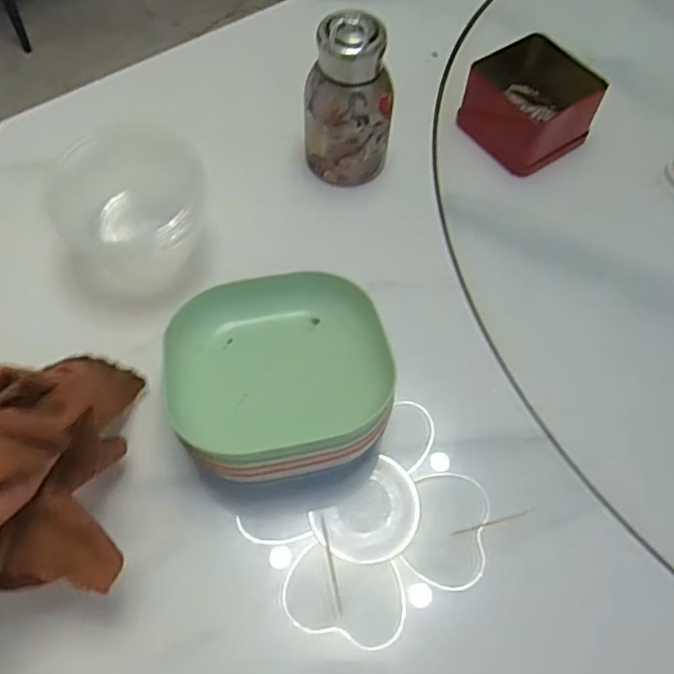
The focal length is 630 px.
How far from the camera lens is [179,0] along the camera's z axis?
5.912ft

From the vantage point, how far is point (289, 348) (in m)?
0.440

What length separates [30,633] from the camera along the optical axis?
1.195ft

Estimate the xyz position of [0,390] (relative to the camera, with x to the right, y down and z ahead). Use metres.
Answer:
(-0.152, 0.024, 0.282)

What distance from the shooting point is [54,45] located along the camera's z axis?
166.8 cm

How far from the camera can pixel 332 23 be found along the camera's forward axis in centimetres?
44.9

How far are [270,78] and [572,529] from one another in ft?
1.615

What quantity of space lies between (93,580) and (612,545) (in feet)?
1.025

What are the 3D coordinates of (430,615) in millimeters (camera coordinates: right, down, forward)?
(64, 191, 429)

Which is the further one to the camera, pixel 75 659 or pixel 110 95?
pixel 110 95

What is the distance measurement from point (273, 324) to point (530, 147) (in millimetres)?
278

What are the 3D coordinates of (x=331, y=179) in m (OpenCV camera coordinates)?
(-0.005, -0.135, 0.534)

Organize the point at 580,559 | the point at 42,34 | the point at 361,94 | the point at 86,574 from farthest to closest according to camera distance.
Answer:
the point at 42,34 > the point at 361,94 > the point at 580,559 > the point at 86,574

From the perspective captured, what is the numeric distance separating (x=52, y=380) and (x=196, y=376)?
0.139m

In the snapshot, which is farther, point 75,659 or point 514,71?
point 514,71

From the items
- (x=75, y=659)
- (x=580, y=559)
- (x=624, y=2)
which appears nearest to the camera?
(x=75, y=659)

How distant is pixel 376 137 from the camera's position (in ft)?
1.650

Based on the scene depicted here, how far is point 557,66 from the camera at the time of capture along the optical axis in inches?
22.39

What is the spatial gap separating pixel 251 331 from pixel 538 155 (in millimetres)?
304

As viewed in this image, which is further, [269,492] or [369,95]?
[369,95]

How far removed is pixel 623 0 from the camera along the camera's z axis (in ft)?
2.644

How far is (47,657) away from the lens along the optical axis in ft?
1.191

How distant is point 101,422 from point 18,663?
0.141 metres
